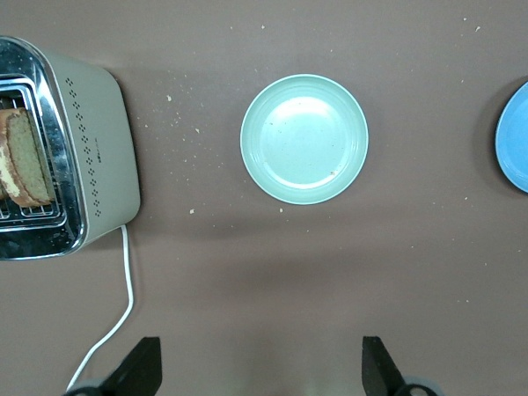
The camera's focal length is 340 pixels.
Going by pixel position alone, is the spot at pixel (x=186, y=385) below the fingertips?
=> Yes.
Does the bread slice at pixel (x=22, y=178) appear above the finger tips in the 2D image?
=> Yes.
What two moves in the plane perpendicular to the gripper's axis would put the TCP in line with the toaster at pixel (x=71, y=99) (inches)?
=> Left by 9.4 inches / up by 6.9 inches.
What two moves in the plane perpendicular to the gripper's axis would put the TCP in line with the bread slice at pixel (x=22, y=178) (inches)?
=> Left by 10.3 inches / up by 3.3 inches.
